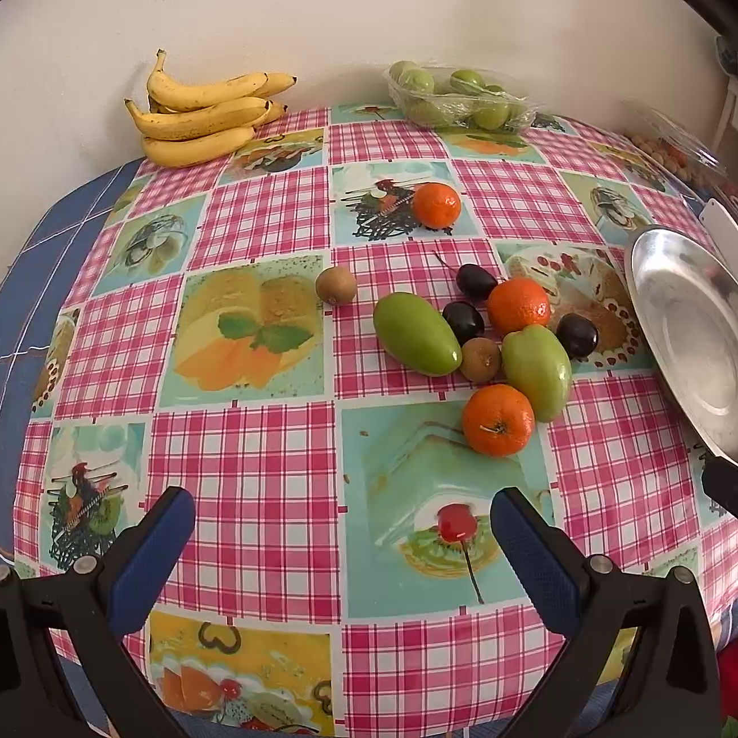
Question: In this frame rotated by 180 degrees, is the small brown fruit near [335, 285] to the left or right of the round orange near [499, 421]?
Answer: Right.

Question: If a loop walks image rows from top to bottom, which of the round orange near [499, 421] or the small brown fruit near [335, 285] does it hit first?
Answer: The small brown fruit.

Question: Sweeping your eyes across from the left edge, would the round orange near [499, 421] be seen after or before the midpoint?
Answer: After.

Question: Suppose the image is mirrored top-to-bottom; is the round orange near [499, 421] then positioned lower in it than the small brown fruit near [335, 285]?
Answer: No.

